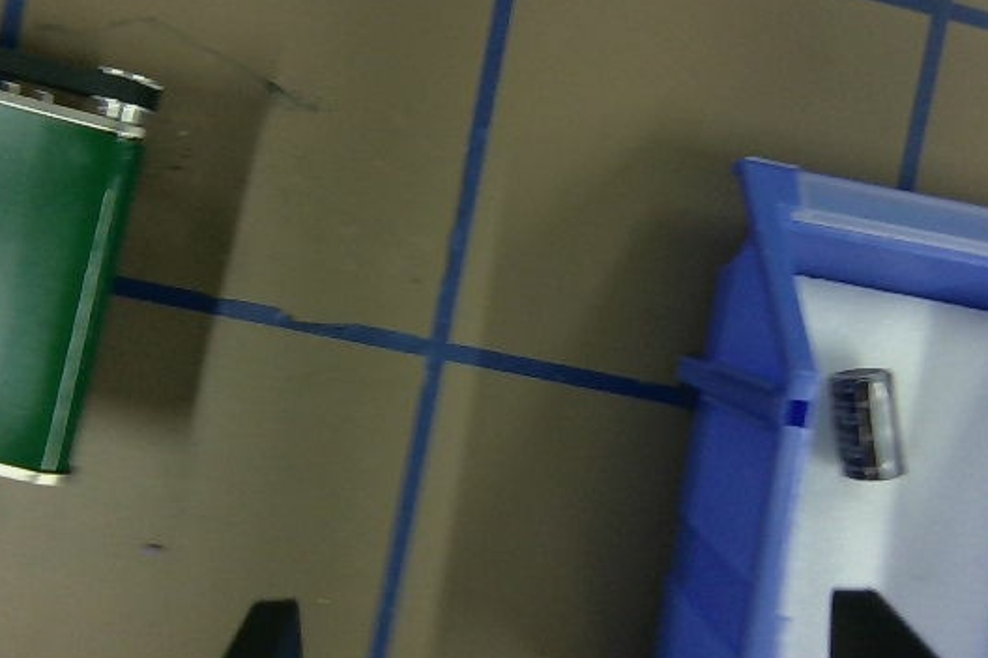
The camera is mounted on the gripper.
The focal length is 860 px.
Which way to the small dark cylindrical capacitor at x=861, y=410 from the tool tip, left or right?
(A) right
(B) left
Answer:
A
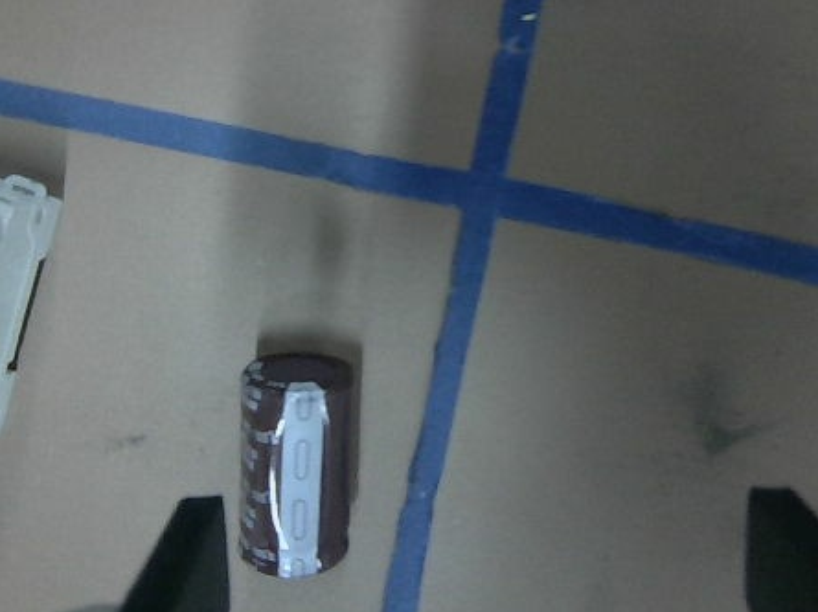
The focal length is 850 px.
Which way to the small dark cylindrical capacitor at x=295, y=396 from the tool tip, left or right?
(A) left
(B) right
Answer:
A
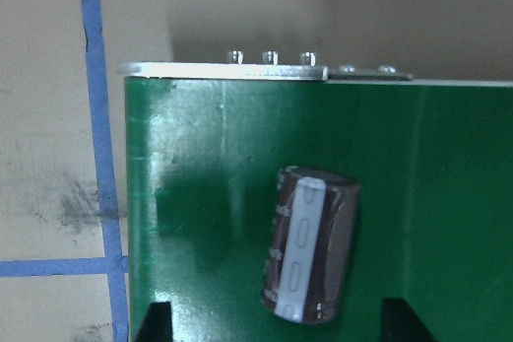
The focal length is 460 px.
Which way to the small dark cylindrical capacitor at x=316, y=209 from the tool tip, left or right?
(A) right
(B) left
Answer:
A
